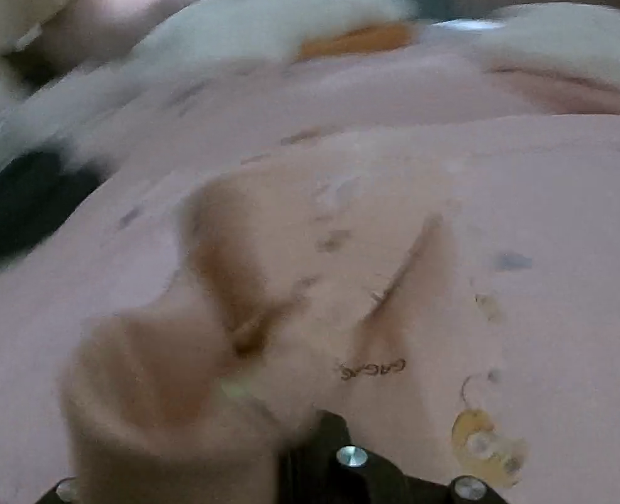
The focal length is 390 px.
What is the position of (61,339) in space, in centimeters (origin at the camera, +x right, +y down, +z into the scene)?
(-20.8, 7.1, 27.0)

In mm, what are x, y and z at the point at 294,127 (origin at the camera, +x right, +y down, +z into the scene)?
(-20, -181, 539)

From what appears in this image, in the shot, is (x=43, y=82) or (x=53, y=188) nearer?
(x=53, y=188)

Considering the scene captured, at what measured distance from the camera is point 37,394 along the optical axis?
0.220m

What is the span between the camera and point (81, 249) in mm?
411

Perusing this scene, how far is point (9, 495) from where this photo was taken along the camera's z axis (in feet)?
0.485

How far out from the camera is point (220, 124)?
593 millimetres

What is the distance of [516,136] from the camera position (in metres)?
0.375

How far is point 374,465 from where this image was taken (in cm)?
7.3

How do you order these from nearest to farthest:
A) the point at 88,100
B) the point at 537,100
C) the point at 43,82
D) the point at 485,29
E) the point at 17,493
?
the point at 17,493
the point at 537,100
the point at 485,29
the point at 88,100
the point at 43,82

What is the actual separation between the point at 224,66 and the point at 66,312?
1.574 ft

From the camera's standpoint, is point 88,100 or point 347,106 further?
point 88,100

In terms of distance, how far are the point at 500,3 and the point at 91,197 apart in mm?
1318

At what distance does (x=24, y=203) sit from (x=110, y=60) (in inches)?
46.36

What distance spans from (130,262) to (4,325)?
0.544 ft

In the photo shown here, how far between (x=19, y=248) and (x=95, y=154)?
27.9 centimetres

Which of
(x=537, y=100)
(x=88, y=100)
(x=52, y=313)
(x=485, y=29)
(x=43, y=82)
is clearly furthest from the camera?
(x=43, y=82)

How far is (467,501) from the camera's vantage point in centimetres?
6.1

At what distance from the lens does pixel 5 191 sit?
1.522ft

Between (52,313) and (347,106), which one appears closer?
(52,313)

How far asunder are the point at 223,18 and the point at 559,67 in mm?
533

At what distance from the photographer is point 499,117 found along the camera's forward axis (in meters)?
0.423

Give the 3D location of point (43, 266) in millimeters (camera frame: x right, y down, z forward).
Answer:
(-334, 12, 402)
